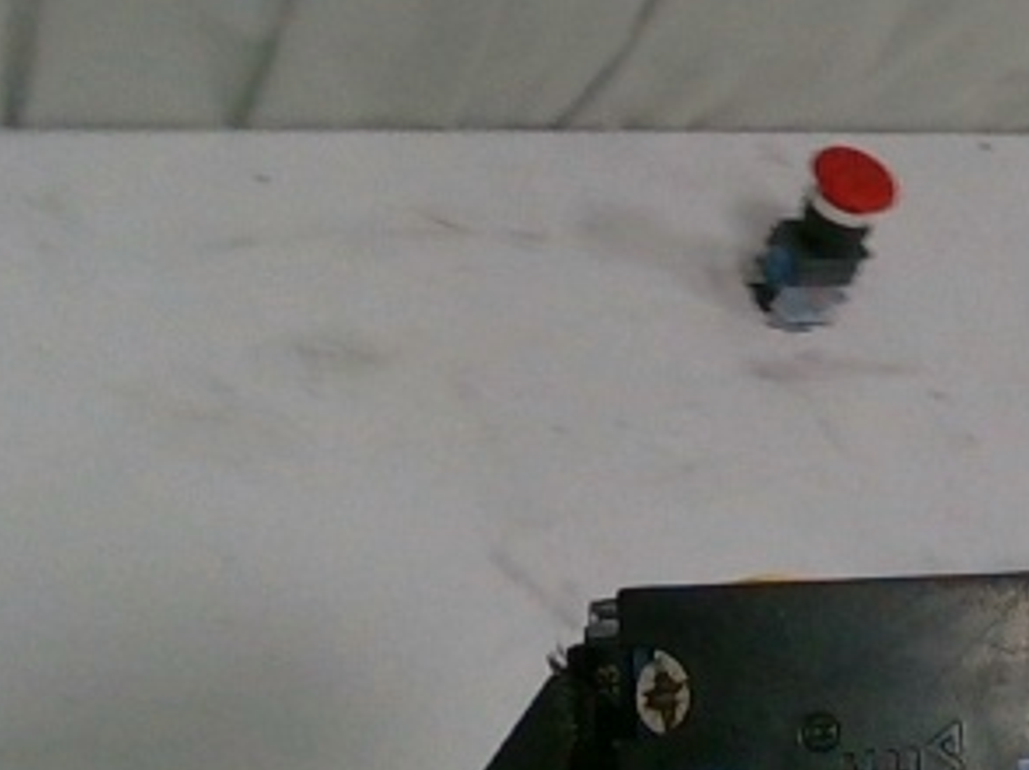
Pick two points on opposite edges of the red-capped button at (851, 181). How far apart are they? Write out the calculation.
Real size ≈ 3.5 cm
Endpoints: (813, 162), (892, 201)
Size in pixels = √((892 − 813)² + (201 − 162)²) = 88 px
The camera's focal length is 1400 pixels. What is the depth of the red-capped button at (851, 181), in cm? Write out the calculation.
Distance from the camera = focal length × real size / size in pixels = 1400 × 3.5 / 88 = 55.7 cm
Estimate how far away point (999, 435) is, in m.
0.60
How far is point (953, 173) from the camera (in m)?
0.73
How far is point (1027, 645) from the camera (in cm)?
8.9
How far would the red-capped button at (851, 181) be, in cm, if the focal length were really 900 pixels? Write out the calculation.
Distance from the camera = focal length × real size / size in pixels = 900 × 3.5 / 88 = 35.8 cm
